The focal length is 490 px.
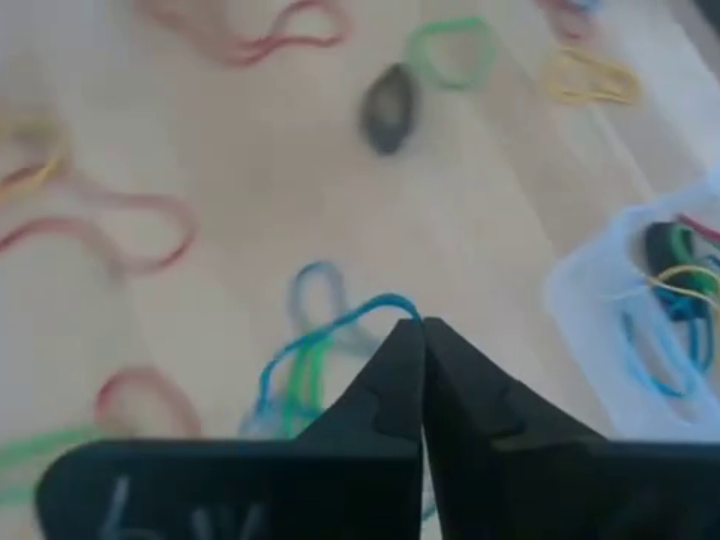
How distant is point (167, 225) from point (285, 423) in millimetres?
120

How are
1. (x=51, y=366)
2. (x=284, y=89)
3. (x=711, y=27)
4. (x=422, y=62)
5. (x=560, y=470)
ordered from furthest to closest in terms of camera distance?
(x=711, y=27)
(x=422, y=62)
(x=284, y=89)
(x=51, y=366)
(x=560, y=470)

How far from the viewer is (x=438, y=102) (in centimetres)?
31.7

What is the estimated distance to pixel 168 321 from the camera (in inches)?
9.60

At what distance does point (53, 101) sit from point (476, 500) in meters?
0.301

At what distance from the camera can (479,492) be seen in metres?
0.064

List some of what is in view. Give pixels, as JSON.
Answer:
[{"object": "blue rubber band", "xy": [324, 324]}]

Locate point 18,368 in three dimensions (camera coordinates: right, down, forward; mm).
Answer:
(-158, 45, 225)

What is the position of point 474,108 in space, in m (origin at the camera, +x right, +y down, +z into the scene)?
(0.076, -0.107, 0.321)

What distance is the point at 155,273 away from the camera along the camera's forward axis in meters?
0.250

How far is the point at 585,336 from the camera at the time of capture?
0.284 metres

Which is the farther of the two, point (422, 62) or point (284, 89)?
point (422, 62)

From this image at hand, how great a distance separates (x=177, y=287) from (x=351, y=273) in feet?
0.299

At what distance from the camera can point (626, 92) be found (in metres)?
0.352

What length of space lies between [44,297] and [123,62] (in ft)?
0.471

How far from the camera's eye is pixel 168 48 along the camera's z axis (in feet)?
0.956

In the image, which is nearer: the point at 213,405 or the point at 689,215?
the point at 213,405

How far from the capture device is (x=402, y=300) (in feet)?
0.887
